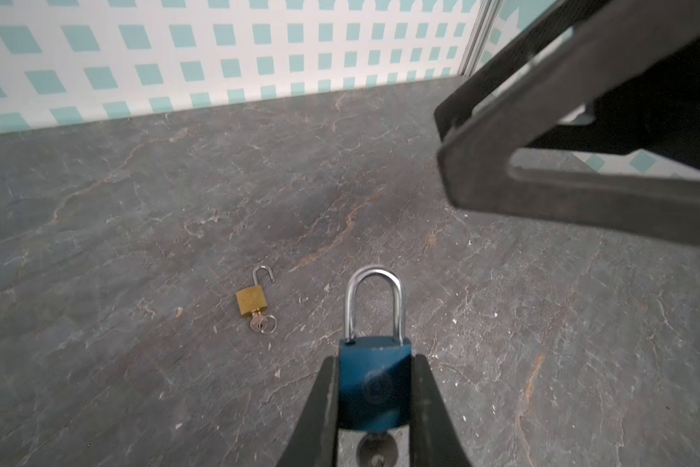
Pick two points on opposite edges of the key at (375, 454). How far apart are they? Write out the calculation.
Physical size ≈ 1.3 cm
Opposite edges: (356, 457), (398, 452)
Size in the image = √((398 - 356)² + (457 - 452)²) = 42 px
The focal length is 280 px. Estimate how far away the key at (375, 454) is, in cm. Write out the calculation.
Distance = focal length × physical size / size in the image = 280 × 1.3 / 42 = 8.7 cm
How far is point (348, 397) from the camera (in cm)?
8.8
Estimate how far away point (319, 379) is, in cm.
8.0
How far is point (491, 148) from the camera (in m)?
0.061
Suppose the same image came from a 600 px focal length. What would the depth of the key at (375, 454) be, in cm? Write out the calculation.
Distance = focal length × physical size / size in the image = 600 × 1.3 / 42 = 18.6 cm
